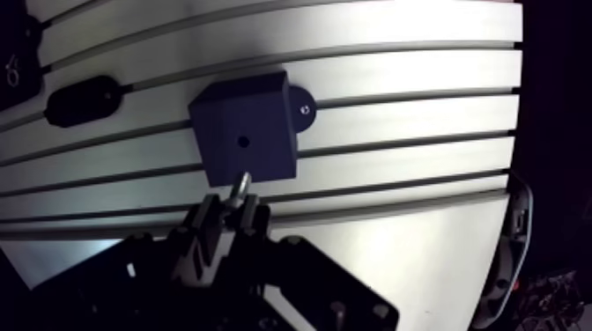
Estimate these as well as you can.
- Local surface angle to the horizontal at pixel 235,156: 1°
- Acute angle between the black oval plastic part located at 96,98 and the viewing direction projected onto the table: 81°
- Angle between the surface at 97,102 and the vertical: 82°
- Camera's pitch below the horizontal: 62°
